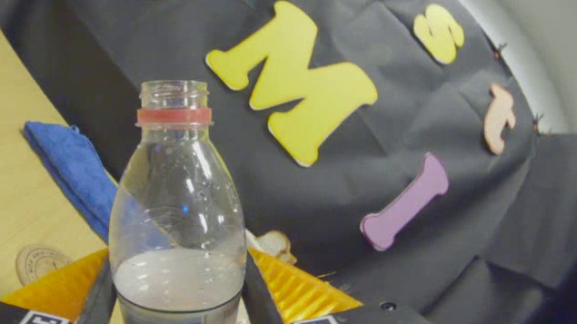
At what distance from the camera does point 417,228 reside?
750mm

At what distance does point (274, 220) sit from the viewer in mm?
673

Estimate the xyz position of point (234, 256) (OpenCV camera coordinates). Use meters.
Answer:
(-0.020, 0.045, 0.117)

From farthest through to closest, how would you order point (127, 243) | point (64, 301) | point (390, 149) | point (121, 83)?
1. point (390, 149)
2. point (121, 83)
3. point (127, 243)
4. point (64, 301)

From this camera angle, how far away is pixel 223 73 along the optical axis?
0.630m

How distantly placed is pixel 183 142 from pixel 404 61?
86.3cm

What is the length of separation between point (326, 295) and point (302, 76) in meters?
0.647

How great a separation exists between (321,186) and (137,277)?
1.986 ft

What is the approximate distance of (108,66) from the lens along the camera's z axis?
0.533 m

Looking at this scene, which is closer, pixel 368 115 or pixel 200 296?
pixel 200 296

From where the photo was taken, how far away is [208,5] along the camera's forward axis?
24.73 inches

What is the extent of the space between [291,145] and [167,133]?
1.868 feet

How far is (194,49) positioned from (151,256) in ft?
2.079

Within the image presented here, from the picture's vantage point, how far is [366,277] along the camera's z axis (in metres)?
0.730

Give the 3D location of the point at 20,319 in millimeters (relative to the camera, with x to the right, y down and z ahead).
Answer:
(-71, 62, 48)

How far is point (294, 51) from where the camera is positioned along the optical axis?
2.250ft

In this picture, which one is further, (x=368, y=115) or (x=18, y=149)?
(x=368, y=115)

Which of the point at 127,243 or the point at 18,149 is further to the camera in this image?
the point at 18,149

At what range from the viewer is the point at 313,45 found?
0.703 meters

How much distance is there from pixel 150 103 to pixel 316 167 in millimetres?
599

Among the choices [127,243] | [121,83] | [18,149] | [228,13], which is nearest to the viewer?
[127,243]

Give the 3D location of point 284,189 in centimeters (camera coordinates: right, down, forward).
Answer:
(-0.6, 7.0, 66.6)

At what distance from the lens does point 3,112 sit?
0.288 meters
